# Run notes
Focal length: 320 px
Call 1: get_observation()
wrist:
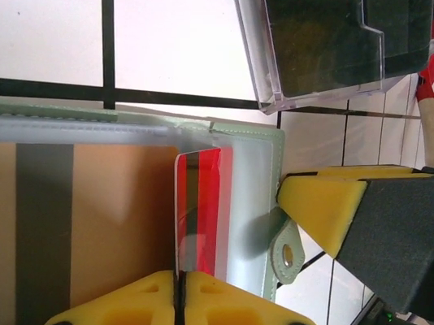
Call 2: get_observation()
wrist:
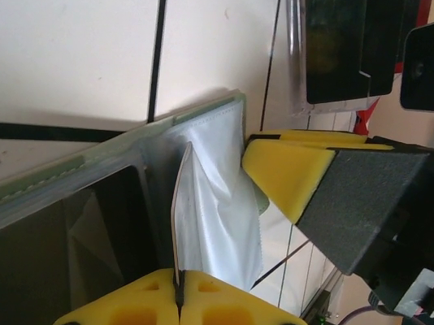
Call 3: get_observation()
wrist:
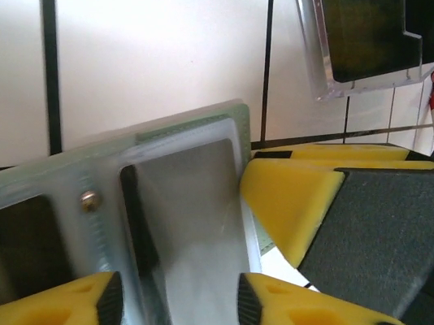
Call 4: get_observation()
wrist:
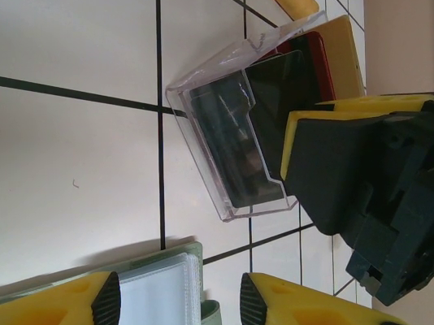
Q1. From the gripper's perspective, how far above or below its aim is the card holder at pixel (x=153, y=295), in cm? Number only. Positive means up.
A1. -7.3

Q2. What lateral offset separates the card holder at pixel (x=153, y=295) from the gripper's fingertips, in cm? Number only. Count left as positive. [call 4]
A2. 1.4

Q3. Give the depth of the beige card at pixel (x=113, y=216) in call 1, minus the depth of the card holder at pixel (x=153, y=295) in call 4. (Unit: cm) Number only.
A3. -9.6

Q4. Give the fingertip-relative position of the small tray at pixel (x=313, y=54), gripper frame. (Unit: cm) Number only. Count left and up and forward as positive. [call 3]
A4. (-7.2, 5.2, 11.3)

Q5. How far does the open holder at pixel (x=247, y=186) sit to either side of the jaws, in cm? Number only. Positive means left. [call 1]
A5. -3.0

